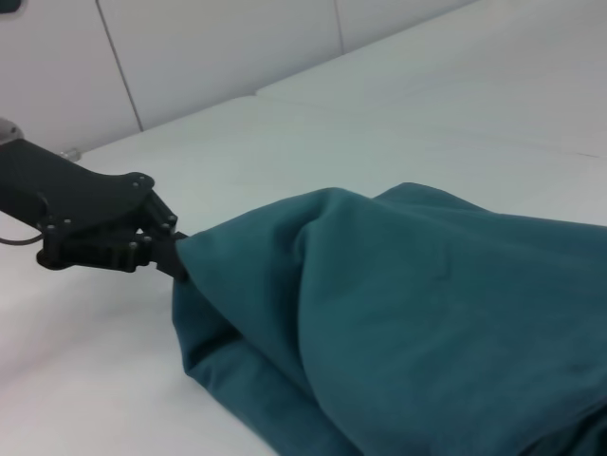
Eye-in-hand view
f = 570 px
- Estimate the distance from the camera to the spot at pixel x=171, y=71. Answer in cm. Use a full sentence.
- From the lens, the spot at pixel x=171, y=71 is about 86.5 centimeters away.
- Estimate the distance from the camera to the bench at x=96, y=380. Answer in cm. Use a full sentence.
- From the lens, the bench at x=96, y=380 is about 35.3 centimeters away.
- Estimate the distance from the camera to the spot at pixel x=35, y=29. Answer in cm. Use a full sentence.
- From the lens, the spot at pixel x=35, y=29 is about 74.9 centimeters away.
